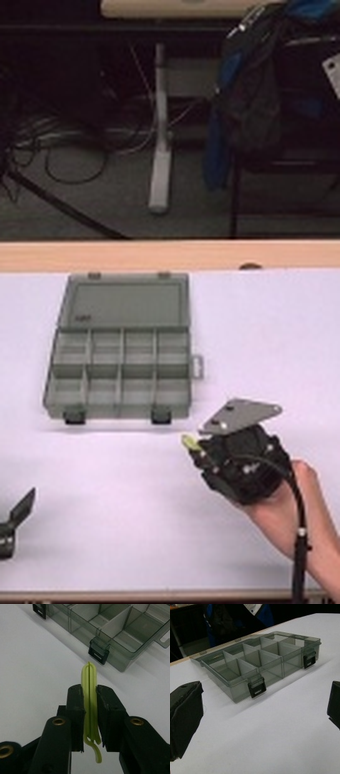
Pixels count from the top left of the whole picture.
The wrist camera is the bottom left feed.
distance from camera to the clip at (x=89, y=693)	9 cm
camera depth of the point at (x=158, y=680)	20 cm
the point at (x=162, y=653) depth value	22 cm
